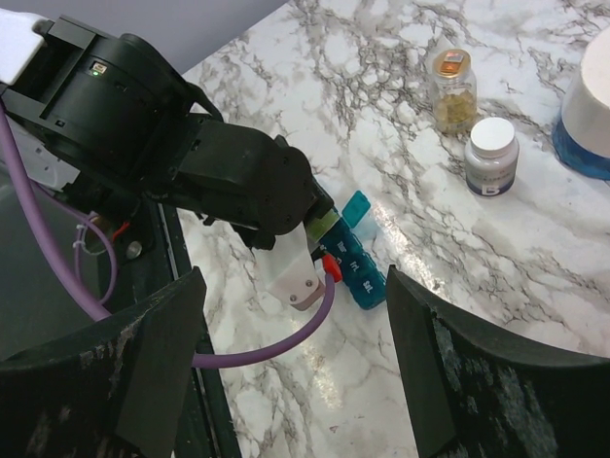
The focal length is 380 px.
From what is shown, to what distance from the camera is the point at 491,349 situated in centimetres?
7.3

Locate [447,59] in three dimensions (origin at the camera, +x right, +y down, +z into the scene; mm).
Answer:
(152, -181, 405)

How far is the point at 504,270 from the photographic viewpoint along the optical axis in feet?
1.27

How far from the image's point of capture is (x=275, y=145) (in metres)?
0.23

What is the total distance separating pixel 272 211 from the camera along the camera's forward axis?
0.24m

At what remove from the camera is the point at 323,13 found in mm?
670

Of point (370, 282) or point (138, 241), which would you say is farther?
point (138, 241)

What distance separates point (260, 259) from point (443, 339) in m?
0.26

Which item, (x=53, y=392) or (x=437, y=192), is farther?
(x=437, y=192)

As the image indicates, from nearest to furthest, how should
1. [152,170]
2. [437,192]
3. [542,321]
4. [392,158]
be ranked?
[152,170] → [542,321] → [437,192] → [392,158]

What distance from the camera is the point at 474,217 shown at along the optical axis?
422 millimetres

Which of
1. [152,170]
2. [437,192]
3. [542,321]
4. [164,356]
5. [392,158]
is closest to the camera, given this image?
[164,356]

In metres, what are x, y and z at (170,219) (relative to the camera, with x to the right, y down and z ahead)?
(-0.211, -0.015, 0.604)

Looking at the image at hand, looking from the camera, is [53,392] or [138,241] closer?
[53,392]

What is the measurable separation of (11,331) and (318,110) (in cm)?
62.4

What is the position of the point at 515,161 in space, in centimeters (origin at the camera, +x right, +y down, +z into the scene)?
(20.9, -6.7, 37.5)

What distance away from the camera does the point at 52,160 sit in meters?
0.47

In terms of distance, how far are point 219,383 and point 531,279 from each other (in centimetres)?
36.9

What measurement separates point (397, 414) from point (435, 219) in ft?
0.70

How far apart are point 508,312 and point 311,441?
0.782ft

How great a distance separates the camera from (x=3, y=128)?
0.20 metres

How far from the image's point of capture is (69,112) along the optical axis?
20.8 cm
